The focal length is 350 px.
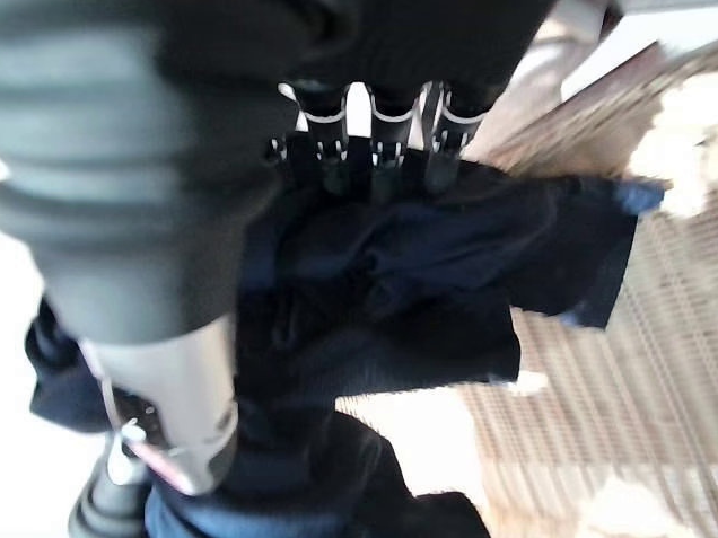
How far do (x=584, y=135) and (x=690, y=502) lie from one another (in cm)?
27.4

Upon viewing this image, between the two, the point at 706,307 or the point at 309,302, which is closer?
the point at 309,302

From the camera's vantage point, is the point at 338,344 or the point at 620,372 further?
the point at 620,372

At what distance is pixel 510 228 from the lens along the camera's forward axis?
15.6cm

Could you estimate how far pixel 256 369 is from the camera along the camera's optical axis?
120 mm

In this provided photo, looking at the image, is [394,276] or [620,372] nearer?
[394,276]

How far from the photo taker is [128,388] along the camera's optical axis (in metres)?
0.081

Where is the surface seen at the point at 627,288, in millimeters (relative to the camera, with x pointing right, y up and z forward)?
(193, -14, 268)

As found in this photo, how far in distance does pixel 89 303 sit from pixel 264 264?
0.216 ft

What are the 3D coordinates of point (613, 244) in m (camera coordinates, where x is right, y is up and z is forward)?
(0.152, 0.014, 0.223)

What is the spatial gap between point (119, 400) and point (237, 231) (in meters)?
0.054

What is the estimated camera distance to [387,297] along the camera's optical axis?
14.2 cm

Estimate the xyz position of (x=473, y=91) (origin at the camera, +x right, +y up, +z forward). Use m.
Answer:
(0.029, 0.045, 0.094)

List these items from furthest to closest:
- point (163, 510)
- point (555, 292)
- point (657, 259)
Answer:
point (657, 259) > point (555, 292) > point (163, 510)

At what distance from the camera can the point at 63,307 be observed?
67mm

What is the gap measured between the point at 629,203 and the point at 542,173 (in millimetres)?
58

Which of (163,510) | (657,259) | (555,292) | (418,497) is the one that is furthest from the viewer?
(657,259)

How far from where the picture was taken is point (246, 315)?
0.421ft

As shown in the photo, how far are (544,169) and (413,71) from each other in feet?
0.741

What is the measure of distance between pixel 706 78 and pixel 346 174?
20.4cm

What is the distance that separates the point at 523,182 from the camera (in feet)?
0.537

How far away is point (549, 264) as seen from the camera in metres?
0.213

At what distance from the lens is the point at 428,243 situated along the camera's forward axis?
146mm
